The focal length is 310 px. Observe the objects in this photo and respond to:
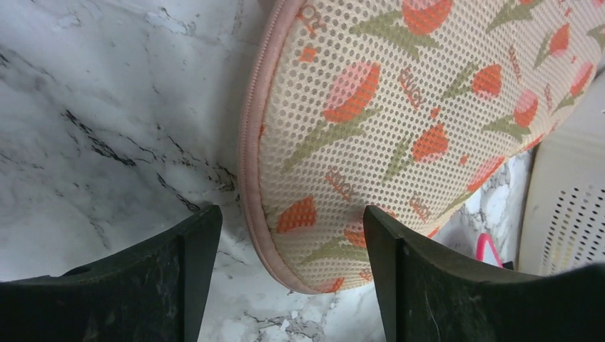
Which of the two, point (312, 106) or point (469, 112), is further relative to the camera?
point (469, 112)

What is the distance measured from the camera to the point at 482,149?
17.2 centimetres

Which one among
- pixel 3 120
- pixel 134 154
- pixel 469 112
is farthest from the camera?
pixel 469 112

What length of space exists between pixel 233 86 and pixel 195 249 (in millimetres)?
71

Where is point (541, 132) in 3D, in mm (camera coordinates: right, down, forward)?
(162, -28, 209)

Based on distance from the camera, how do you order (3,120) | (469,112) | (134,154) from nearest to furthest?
1. (3,120)
2. (134,154)
3. (469,112)

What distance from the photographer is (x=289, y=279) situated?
0.138 meters

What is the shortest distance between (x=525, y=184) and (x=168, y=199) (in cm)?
40.8

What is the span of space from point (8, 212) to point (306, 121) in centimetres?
11.3

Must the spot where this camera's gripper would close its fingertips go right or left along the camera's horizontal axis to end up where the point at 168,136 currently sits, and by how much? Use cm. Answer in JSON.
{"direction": "left", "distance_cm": 5.1}

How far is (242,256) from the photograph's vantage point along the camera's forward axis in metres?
0.179

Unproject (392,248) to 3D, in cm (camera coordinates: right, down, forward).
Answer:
(2.9, 2.5, 10.3)

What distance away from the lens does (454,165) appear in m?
0.167

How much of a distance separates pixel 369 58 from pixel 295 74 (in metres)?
0.032

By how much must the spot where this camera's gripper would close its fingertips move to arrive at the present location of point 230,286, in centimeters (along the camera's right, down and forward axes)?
(-3.8, 4.9, 3.4)

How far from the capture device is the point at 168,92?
0.124 metres

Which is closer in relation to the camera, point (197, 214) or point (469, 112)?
point (197, 214)

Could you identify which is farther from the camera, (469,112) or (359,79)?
(469,112)

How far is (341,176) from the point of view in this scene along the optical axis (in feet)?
0.430

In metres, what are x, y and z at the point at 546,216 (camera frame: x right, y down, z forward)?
(0.294, 0.053, 0.372)

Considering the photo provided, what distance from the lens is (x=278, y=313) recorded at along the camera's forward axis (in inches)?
8.59

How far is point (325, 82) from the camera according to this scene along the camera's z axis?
0.367 feet

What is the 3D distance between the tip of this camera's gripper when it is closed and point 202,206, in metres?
0.044

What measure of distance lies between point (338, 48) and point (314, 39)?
10 mm

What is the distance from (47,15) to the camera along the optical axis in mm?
97

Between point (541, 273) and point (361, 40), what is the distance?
49.5 centimetres

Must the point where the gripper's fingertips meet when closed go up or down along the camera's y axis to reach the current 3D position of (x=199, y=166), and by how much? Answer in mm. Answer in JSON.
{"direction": "up", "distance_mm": 21}
